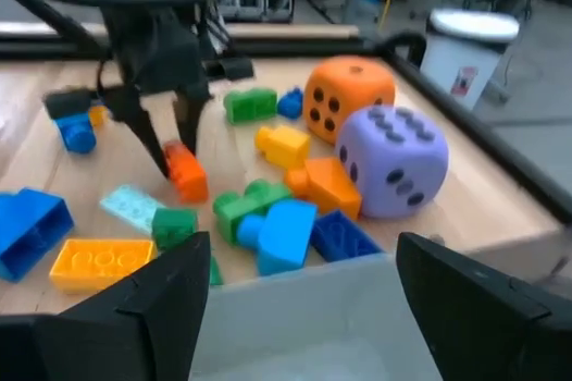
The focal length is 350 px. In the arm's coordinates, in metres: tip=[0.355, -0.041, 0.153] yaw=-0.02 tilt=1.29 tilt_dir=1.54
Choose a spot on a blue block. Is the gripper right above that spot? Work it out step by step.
Blue block: pixel (3, 241)
Spot straight below the gripper: below the picture
Offset right in the picture: about -0.195 m
Offset up in the picture: about 0.096 m
Picture right, in the arm's axes = (cos(yaw), sin(yaw)) = (cos(-0.02), sin(-0.02)) = (1.000, -0.020)
Picture up, in the arm's axes = (-sin(yaw), cos(yaw)) = (0.020, 1.000)
Move = offset right * picture right + offset up * picture up = -0.195 * (1.000, -0.020) + 0.096 * (0.020, 1.000) = (-0.193, 0.100) m
Goal = tip + move = (0.355, -0.041) + (-0.193, 0.100) = (0.162, 0.059) m
Distance to move = sqrt((-0.193)^2 + 0.100^2) = 0.217 m
Lined up (within 0.02 m)? 0.217 >= 0.02, so no
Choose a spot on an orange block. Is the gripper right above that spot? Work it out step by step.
Orange block: pixel (187, 173)
Spot straight below the gripper: below the picture
Offset right in the picture: about -0.083 m
Offset up in the picture: about 0.181 m
Picture right, in the arm's axes = (cos(yaw), sin(yaw)) = (cos(-0.02), sin(-0.02)) = (1.000, -0.020)
Picture up, in the arm's axes = (-sin(yaw), cos(yaw)) = (0.020, 1.000)
Move = offset right * picture right + offset up * picture up = -0.083 * (1.000, -0.020) + 0.181 * (0.020, 1.000) = (-0.079, 0.183) m
Goal = tip + move = (0.355, -0.041) + (-0.079, 0.183) = (0.276, 0.142) m
Distance to move = sqrt((-0.079)^2 + 0.183^2) = 0.199 m
Lined up (within 0.02 m)? 0.199 >= 0.02, so no
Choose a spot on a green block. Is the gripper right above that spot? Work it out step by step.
Green block: pixel (250, 105)
Spot straight below the gripper: below the picture
Offset right in the picture: about -0.035 m
Offset up in the picture: about 0.336 m
Picture right, in the arm's axes = (cos(yaw), sin(yaw)) = (cos(-0.02), sin(-0.02)) = (1.000, -0.020)
Picture up, in the arm's axes = (-sin(yaw), cos(yaw)) = (0.020, 1.000)
Move = offset right * picture right + offset up * picture up = -0.035 * (1.000, -0.020) + 0.336 * (0.020, 1.000) = (-0.028, 0.337) m
Goal = tip + move = (0.355, -0.041) + (-0.028, 0.337) = (0.327, 0.296) m
Distance to move = sqrt((-0.028)^2 + 0.337^2) = 0.338 m
Lined up (within 0.02 m)? 0.338 >= 0.02, so no
